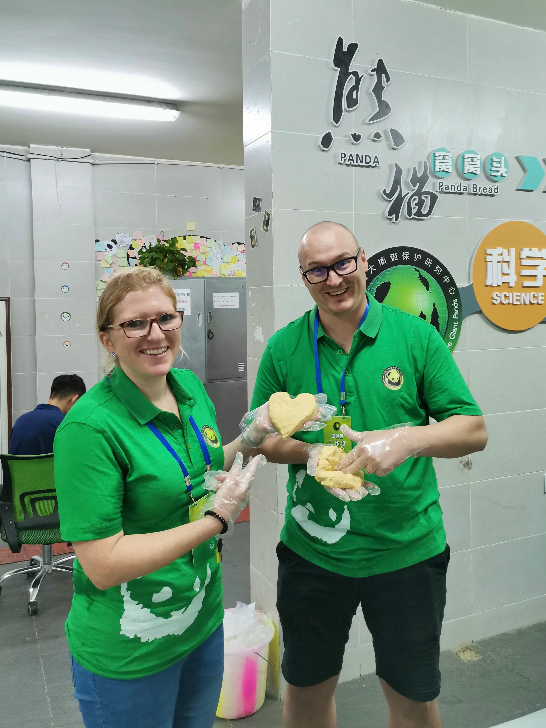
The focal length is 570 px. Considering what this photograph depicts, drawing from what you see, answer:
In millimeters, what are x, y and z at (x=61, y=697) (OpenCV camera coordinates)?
(-896, 1411, 2412)

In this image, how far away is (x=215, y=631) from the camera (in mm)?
1401

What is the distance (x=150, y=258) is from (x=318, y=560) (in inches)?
154

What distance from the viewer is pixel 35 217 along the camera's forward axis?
4.98 metres

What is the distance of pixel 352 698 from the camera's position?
2.36 m

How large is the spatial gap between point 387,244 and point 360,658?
1803mm

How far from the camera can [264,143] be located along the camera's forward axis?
2.26 metres

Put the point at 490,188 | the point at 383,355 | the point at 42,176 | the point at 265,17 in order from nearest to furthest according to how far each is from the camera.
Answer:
the point at 383,355
the point at 265,17
the point at 490,188
the point at 42,176

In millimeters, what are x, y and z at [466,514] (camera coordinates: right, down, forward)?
(912, 709, 2689)

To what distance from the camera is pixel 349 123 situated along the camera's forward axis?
7.70 ft

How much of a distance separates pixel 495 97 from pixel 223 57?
1.49m

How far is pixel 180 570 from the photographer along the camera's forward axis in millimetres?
1268

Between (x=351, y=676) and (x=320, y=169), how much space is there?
2.16m

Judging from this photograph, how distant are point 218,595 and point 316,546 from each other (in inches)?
11.3

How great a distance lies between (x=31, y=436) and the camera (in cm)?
324

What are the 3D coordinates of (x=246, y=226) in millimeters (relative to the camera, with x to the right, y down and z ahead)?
(-115, -595, 2463)

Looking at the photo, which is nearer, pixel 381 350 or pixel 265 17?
pixel 381 350

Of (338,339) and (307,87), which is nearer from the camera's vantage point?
(338,339)

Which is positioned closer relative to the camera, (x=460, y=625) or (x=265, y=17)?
(x=265, y=17)

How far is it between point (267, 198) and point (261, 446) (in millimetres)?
1103

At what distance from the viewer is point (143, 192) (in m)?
5.31

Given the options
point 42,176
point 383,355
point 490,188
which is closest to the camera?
point 383,355

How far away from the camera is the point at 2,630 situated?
9.65 feet
